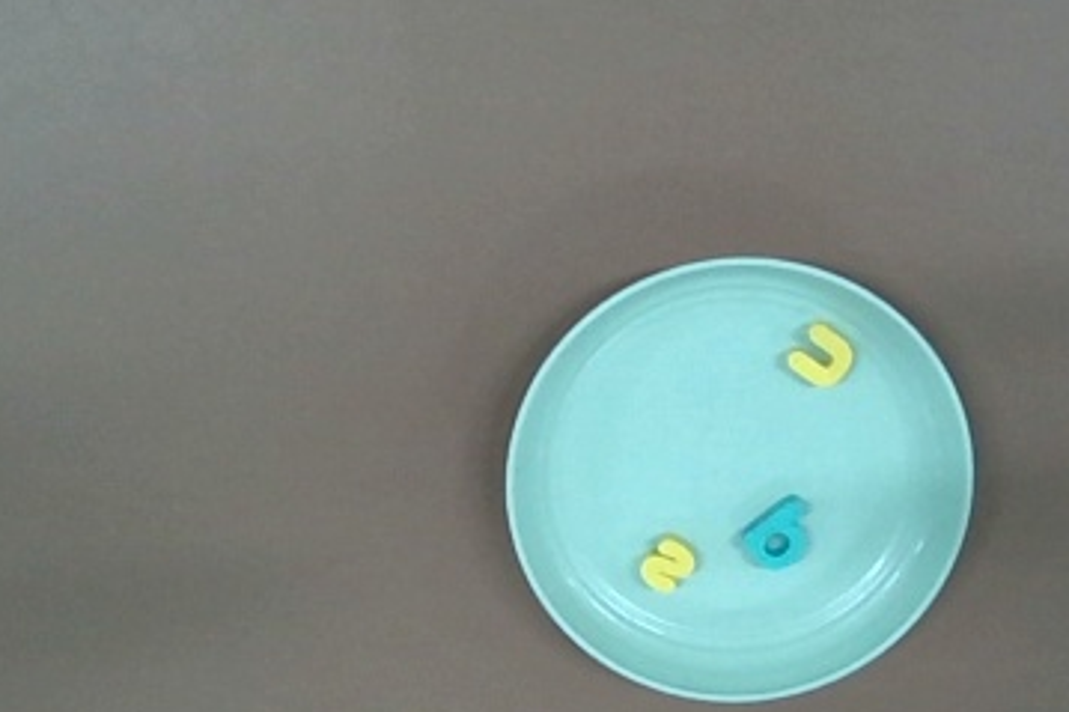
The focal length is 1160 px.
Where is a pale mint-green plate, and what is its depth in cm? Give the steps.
Pixel: (668, 421)
Edges: (507, 481), (972, 481)
Apparent size = 972 − 507 = 465 px
Real size ≈ 19.7 cm
Depth = focal length × real size / apparent size = 1160 × 19.7 / 465 = 49.1 cm
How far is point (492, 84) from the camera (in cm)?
46.5
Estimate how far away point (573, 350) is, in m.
0.47
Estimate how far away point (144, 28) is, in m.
0.46
